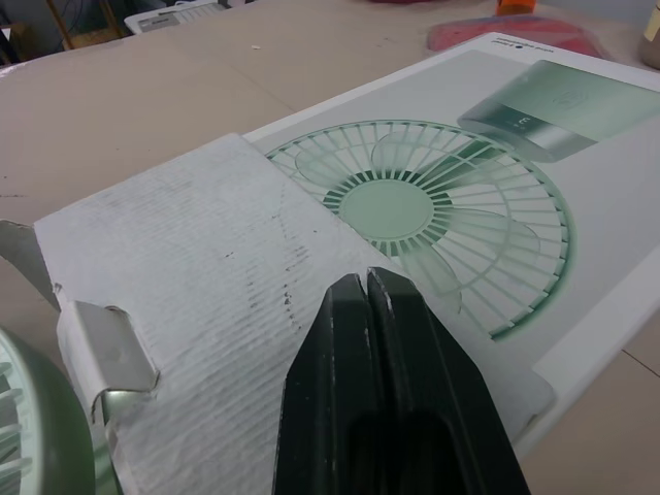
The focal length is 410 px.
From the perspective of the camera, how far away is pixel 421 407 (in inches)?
2.28

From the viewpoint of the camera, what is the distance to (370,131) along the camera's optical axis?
0.565ft

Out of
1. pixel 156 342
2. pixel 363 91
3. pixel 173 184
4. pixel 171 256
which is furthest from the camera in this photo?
pixel 363 91

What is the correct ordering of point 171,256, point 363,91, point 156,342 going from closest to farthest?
1. point 156,342
2. point 171,256
3. point 363,91

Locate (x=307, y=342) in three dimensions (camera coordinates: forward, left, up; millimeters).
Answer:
(78, 4, -18)

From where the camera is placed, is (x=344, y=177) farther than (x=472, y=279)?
Yes

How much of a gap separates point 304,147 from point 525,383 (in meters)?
0.119

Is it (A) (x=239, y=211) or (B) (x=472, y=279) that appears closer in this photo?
(B) (x=472, y=279)

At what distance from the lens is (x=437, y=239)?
0.404 feet

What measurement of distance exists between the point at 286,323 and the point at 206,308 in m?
0.022

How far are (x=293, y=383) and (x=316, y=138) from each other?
12.6 centimetres

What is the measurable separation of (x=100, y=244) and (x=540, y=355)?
13.1 centimetres

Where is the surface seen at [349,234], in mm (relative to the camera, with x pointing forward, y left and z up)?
(124, -6, 5)

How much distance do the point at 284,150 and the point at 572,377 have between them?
0.128 meters

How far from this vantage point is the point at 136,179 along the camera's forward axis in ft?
0.498

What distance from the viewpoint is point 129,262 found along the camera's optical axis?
0.123 metres

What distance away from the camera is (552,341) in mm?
97

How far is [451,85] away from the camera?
7.65 inches

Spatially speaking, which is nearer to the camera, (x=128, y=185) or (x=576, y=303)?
(x=576, y=303)

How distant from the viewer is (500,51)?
21.6 cm

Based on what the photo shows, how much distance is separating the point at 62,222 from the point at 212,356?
3.36 inches

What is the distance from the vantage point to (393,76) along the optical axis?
20.8 centimetres

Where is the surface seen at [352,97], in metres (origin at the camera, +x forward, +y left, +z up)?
(0.196, -0.012, 0.075)
